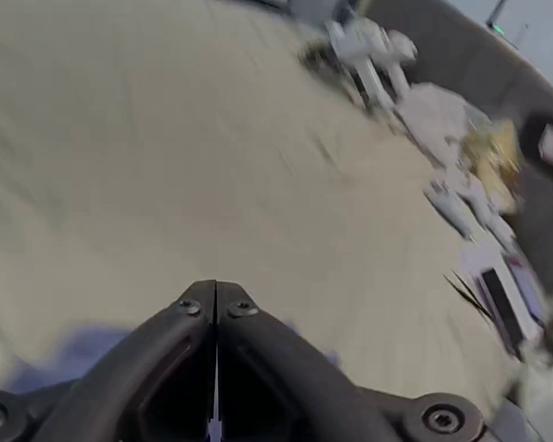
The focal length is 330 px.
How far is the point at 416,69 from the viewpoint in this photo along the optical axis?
0.926 metres

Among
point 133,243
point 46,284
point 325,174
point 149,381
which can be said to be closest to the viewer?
point 149,381

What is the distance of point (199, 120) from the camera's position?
41.6 centimetres

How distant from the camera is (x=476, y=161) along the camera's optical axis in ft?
2.545

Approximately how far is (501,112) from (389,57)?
37.1cm

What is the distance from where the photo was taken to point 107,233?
0.258 metres

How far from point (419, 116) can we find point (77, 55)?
0.784 m

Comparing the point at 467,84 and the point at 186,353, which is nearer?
the point at 186,353

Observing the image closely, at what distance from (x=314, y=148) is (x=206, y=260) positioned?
0.297 m

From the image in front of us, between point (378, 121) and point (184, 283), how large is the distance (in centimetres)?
65.0

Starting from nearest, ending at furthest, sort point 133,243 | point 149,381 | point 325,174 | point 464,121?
point 149,381, point 133,243, point 325,174, point 464,121

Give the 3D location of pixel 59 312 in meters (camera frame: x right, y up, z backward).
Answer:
(-0.152, -0.077, -0.201)

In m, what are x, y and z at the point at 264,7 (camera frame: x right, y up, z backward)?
(-0.049, 1.711, -2.255)

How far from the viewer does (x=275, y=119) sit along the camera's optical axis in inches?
20.51

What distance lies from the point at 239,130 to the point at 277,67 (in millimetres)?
321

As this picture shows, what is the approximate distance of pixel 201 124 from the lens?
1.357 feet

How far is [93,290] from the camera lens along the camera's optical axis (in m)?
0.225

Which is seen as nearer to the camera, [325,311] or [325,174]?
[325,311]

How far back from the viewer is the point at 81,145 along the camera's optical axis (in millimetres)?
289

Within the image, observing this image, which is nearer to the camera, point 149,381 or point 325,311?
point 149,381

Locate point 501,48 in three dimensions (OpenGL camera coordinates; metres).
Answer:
(0.668, 0.430, -0.707)

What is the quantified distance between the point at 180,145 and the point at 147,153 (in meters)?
0.048

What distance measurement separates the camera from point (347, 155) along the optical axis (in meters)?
0.562
